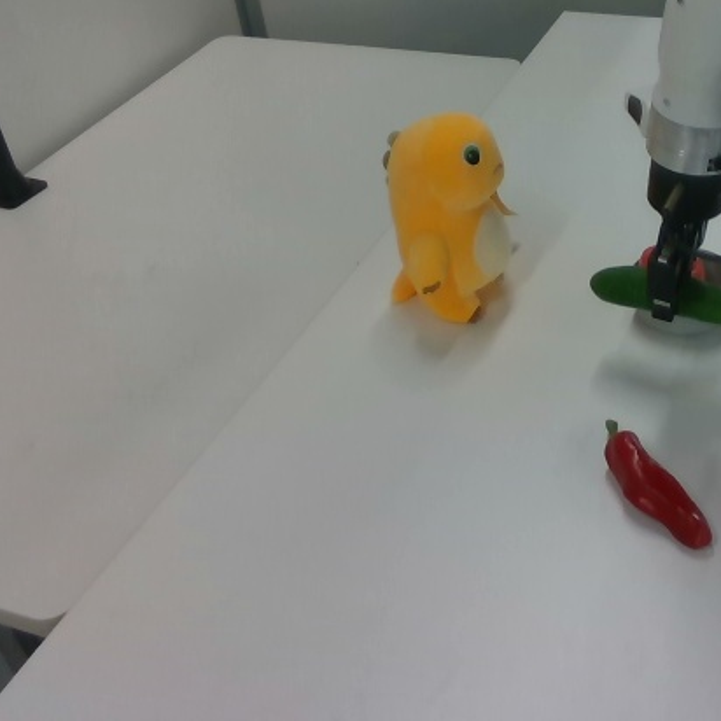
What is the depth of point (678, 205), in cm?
95.0
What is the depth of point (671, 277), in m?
0.97
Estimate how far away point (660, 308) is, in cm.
103.3
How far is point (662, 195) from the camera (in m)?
0.96
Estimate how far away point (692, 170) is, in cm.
91.6
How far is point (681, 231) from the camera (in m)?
0.97
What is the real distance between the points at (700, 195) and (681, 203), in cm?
1.9
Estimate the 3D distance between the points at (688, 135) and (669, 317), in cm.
21.5
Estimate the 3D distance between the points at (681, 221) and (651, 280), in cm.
6.3
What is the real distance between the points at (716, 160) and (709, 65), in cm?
9.2
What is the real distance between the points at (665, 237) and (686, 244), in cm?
2.7
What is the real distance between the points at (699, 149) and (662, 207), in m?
0.08
